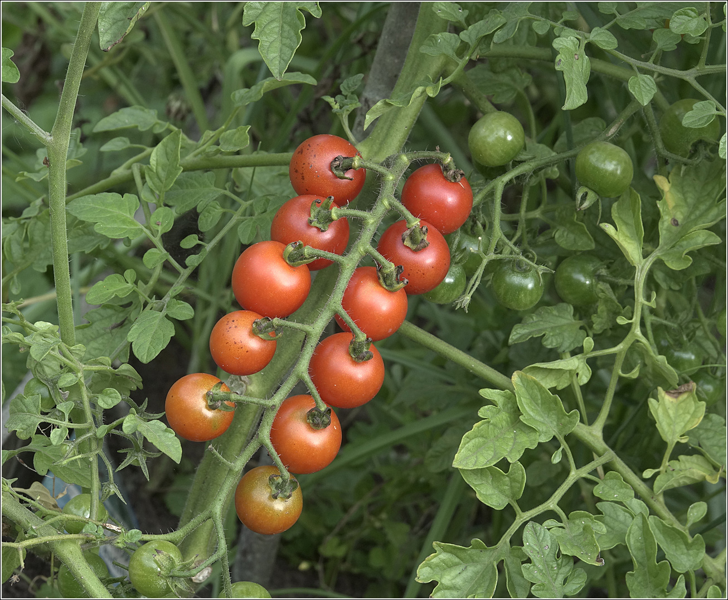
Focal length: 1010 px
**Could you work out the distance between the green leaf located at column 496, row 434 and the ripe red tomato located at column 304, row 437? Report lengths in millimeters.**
~78 millimetres

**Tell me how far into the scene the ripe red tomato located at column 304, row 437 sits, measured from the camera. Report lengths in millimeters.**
~369 millimetres

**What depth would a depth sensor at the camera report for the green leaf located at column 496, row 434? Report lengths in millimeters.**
~394 millimetres

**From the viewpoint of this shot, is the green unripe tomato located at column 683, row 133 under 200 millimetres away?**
nope

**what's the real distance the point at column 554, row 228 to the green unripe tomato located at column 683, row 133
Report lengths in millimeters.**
~69 millimetres

